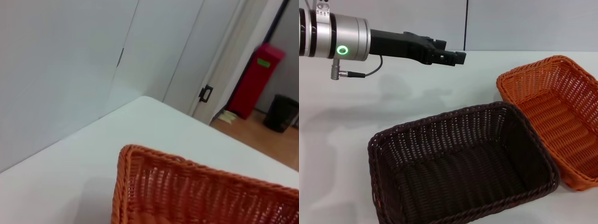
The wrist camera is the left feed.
**Give the depth of the red bin at pixel (257,78) relative to the camera. Answer in centimetres. Roughly is fine. Spell it out.**
Three hundred twenty-five centimetres.

**Find the distance between the black bin at pixel (283,112) and the camera. Answer in centimetres. Roughly is fine. Spell it out.**
Three hundred thirty-one centimetres.

**How far does the black bin at pixel (283,112) extend at its longest, in centimetres? Roughly is fine. Spell it out.**
Thirty-three centimetres.

